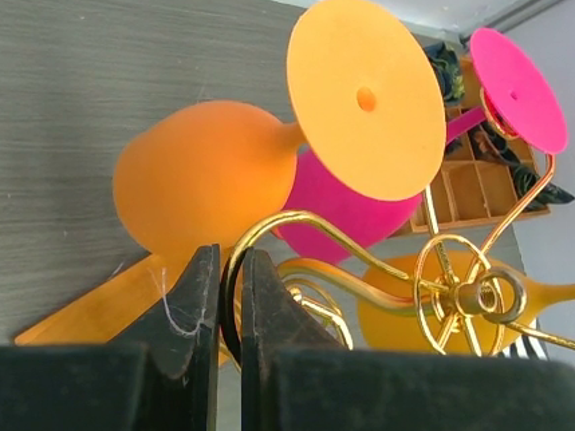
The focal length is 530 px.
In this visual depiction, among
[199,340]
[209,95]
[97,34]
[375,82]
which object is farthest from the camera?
[209,95]

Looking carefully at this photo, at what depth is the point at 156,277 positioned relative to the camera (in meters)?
0.465

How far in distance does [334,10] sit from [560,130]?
0.172m

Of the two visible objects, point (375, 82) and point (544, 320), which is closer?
point (375, 82)

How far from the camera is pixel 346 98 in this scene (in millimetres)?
183

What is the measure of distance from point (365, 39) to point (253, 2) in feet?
1.682

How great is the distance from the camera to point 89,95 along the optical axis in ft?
1.599

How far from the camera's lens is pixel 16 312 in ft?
1.328

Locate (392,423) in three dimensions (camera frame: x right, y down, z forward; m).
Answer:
(0.006, 0.013, 0.033)

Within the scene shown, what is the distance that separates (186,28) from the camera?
58.1cm

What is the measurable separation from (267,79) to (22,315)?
0.388 meters

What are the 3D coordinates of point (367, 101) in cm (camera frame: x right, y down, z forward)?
(2.9, -4.2, 19.4)

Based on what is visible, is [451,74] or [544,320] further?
[544,320]

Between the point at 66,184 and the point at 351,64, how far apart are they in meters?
0.348

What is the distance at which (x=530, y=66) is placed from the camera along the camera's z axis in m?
0.302

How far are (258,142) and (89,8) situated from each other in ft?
1.198

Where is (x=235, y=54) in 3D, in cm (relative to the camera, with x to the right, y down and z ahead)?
(-6.3, -19.2, 61.6)

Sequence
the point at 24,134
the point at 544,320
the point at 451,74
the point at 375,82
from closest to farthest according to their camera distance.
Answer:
the point at 375,82, the point at 24,134, the point at 451,74, the point at 544,320

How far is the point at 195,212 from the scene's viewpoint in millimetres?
261

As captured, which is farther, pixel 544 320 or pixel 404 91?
pixel 544 320

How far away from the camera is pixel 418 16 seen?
0.877m

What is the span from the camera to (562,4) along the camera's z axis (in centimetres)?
86.7

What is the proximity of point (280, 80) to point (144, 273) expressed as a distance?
315mm
